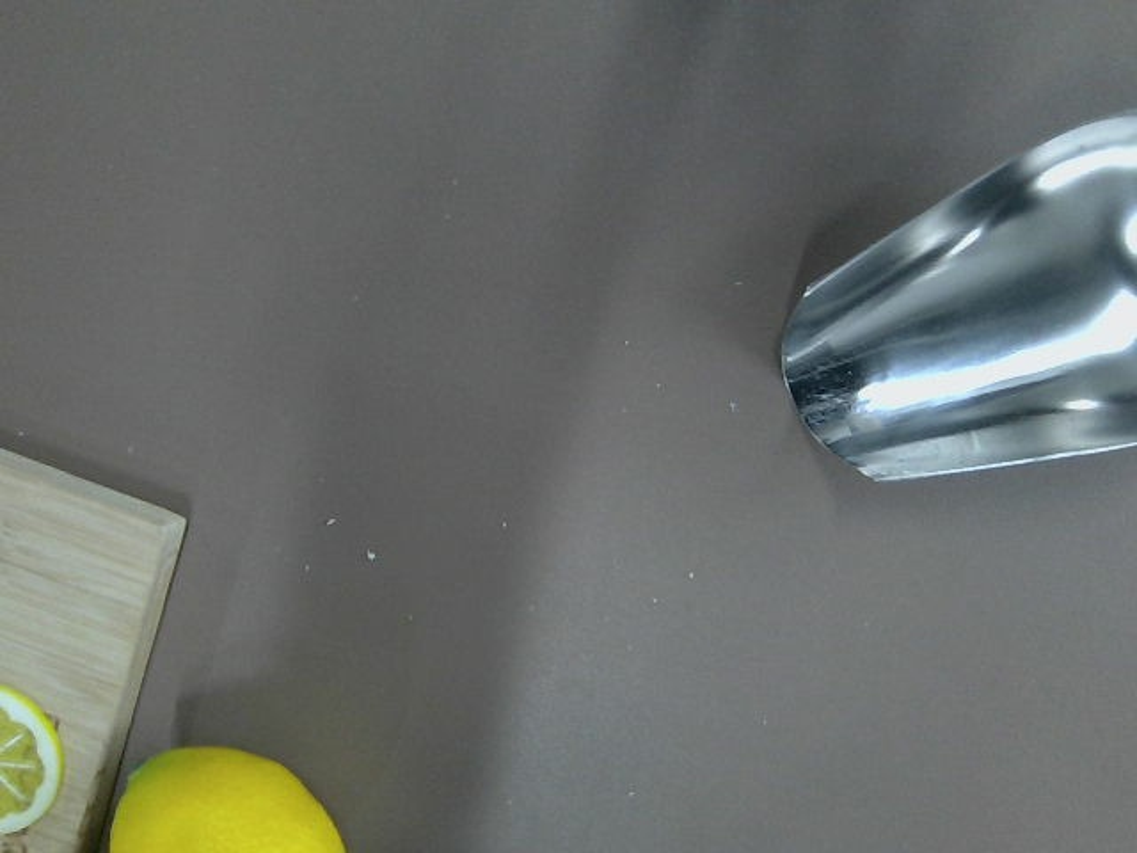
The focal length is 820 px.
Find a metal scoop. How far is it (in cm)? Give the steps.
Position in the image: (969, 345)
Edges: (953, 195), (990, 466)
Size in pixels = sqrt((990 - 953)^2 + (466 - 195)^2) = 274 px
Actual size ≈ 8.7 cm
Distance from the camera = focal length * actual size / size in pixels = 820 * 8.7 / 274 = 26.0 cm
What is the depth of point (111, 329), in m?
0.303
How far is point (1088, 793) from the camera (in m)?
0.292
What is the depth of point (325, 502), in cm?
30.4
